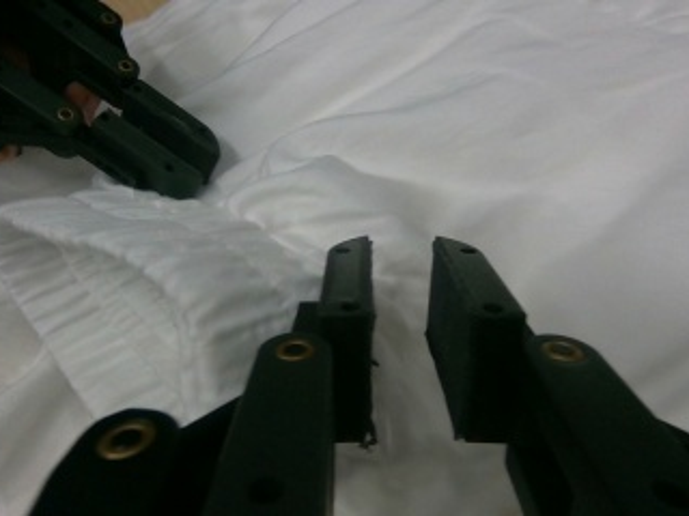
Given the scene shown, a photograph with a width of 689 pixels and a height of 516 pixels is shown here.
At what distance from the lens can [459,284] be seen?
0.084 m

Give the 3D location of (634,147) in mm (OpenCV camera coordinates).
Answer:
(123, -47, 195)

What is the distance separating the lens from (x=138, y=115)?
0.229m

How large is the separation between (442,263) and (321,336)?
3.2 cm

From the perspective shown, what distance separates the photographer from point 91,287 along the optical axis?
17.0cm

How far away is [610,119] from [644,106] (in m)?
0.018

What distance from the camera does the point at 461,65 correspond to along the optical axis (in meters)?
0.248

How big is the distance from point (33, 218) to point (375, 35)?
8.05 inches

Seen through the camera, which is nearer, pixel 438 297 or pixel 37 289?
pixel 438 297

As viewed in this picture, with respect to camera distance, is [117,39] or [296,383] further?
[117,39]

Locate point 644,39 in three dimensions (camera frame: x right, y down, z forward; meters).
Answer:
(0.157, -0.114, 0.239)

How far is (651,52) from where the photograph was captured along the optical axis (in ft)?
0.756

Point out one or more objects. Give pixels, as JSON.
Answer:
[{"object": "ribbed band", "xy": [113, 280]}]

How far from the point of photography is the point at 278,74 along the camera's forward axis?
276 millimetres

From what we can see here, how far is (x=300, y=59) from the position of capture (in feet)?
0.910

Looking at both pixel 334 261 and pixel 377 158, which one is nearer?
pixel 334 261

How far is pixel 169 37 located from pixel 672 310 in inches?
13.34

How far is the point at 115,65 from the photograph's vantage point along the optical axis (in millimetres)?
222
